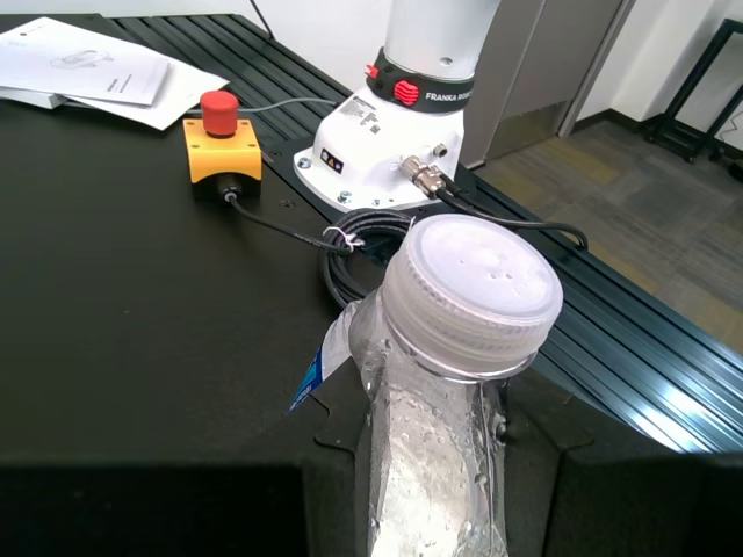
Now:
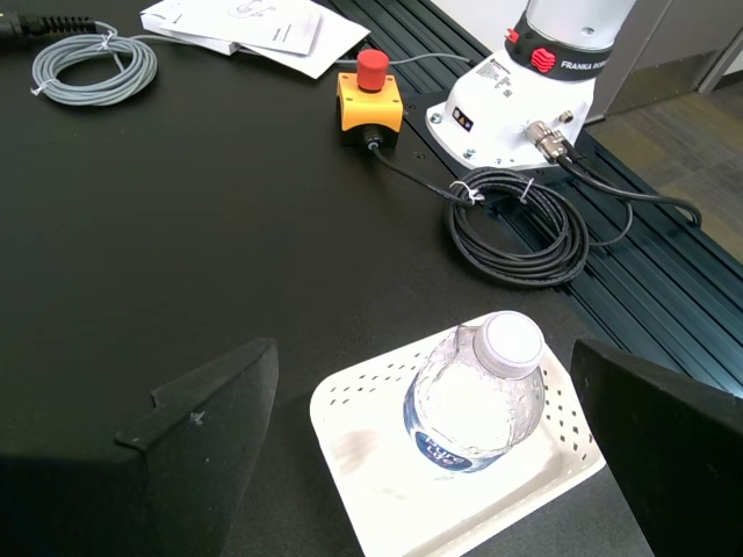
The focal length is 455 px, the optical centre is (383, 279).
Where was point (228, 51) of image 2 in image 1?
[49, 104]
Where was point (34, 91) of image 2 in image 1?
out of view
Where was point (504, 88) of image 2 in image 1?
[371, 125]
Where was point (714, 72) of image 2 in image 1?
[568, 118]
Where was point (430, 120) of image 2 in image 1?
[297, 165]
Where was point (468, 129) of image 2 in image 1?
[339, 170]
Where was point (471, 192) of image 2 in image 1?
[348, 237]
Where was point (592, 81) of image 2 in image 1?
[460, 113]
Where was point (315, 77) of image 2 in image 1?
[161, 128]
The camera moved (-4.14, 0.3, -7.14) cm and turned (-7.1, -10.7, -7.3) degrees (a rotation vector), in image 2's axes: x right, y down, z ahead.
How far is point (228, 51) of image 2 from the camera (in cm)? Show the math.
Same point in image 1: (49, 104)
Lens distortion: small
Without the rotation = (49, 104) rotated by (7.1, 10.7, 7.3) degrees = (176, 24)
Parallax in x = 176 - 228 = -52 px
Pixels from centre = 176 - 383 = -207 px
Depth = (focal length × move right - pixels from centre × move ahead) / parallax = (455 × (-4.14) - (-207) × (-7.14)) / (-52) = (-1883.7 - 1477.98) / (-52) = -3361.68 / (-52) = 64.6 cm
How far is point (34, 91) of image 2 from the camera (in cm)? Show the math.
Same point in image 1: out of view, so can't triangulate
Depth ≈ 53.9 cm
